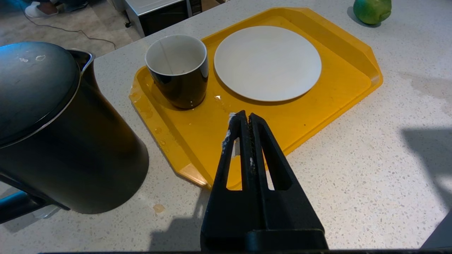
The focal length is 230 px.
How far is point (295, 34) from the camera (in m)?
0.481
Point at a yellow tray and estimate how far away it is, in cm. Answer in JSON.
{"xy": [317, 116], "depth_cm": 39.3}
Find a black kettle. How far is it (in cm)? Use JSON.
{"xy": [59, 130], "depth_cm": 19.2}
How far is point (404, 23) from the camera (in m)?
0.530
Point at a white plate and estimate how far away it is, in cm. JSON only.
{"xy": [267, 62], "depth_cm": 45.3}
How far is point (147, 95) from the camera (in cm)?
39.0
